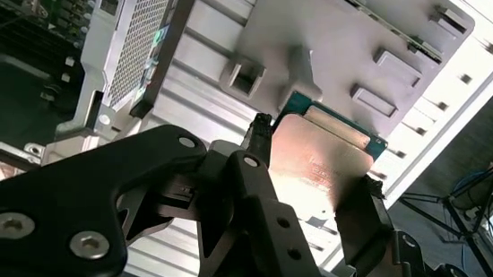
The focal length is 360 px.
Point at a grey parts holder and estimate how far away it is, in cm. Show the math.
Position in the image: (359, 44)
Edges: (256, 4), (427, 86)
Span in the image = √((427 − 256)² + (86 − 4)²) = 190 px
True span ≈ 21.5 cm
Depth = focal length × true span ÷ span in the image = 360 × 21.5 ÷ 190 = 40.7 cm
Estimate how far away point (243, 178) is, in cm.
9.9
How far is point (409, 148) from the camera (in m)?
0.473
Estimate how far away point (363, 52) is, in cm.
39.9
